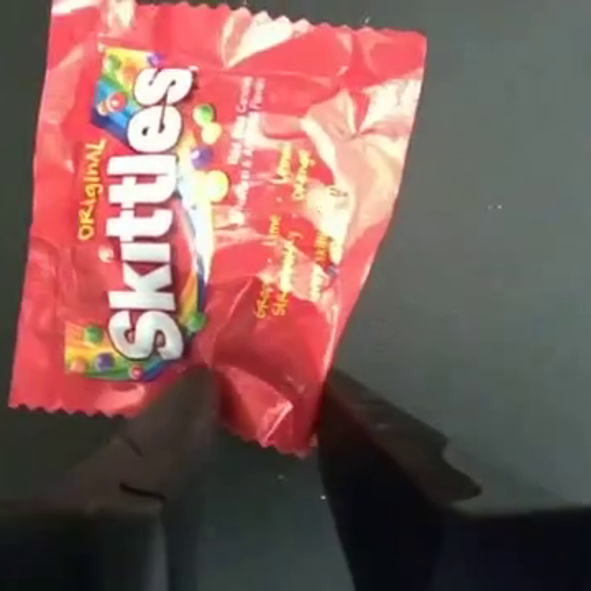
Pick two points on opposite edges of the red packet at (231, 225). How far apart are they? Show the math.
True size ≈ 6.5 cm
Edges: (36, 197), (377, 246)
Apparent size = √((377 − 36)² + (246 − 197)²) = 345 px
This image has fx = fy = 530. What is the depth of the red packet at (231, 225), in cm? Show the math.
Depth = focal length × true size ÷ apparent size = 530 × 6.5 ÷ 345 = 10.0 cm
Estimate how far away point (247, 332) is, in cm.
9.8
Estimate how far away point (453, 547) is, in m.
0.05
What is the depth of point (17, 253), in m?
0.10
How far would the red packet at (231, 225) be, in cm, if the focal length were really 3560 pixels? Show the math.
Depth = focal length × true size ÷ apparent size = 3560 × 6.5 ÷ 345 = 67.1 cm
